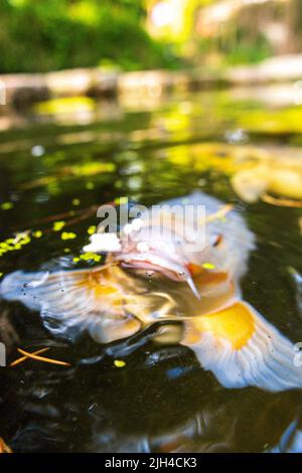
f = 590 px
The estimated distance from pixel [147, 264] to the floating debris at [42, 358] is 0.14 meters.
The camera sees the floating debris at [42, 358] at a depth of 0.43 meters.
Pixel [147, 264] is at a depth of 0.52 meters.
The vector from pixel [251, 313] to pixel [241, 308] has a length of 0.01 meters.
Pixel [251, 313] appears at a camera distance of 0.47 meters.
